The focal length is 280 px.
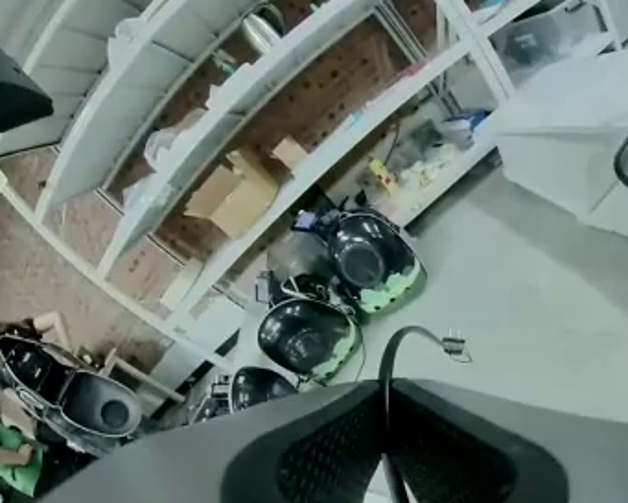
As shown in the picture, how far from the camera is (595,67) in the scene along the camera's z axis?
1.626 ft

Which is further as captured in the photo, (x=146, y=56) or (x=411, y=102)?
(x=411, y=102)

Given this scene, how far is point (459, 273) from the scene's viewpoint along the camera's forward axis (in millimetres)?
939

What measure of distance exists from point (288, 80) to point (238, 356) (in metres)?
1.59

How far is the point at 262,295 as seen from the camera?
1.21 m

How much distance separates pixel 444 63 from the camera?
2.935 feet

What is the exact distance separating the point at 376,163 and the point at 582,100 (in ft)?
3.04

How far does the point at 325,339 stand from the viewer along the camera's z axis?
3.274ft

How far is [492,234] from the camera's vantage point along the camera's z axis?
3.013ft

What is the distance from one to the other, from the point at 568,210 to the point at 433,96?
115.7 centimetres

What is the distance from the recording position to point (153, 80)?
3.820 ft

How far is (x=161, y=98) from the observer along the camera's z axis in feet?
4.64

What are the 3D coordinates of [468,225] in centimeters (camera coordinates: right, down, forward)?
(65.7, -11.2, 105.9)

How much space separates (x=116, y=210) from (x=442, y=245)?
1.98m

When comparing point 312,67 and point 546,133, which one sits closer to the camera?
point 546,133

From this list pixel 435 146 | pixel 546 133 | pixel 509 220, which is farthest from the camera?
pixel 435 146

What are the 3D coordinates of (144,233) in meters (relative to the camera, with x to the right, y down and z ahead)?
(-1.036, -0.107, 1.626)

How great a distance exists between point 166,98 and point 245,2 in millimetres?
669

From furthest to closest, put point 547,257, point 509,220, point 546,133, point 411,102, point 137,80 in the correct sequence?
1. point 411,102
2. point 137,80
3. point 509,220
4. point 547,257
5. point 546,133

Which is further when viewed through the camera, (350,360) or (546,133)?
(350,360)

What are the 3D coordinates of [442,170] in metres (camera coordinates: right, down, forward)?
(0.578, -0.376, 1.140)

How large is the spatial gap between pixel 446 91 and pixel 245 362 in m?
2.00

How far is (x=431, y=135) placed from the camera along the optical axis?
4.585ft
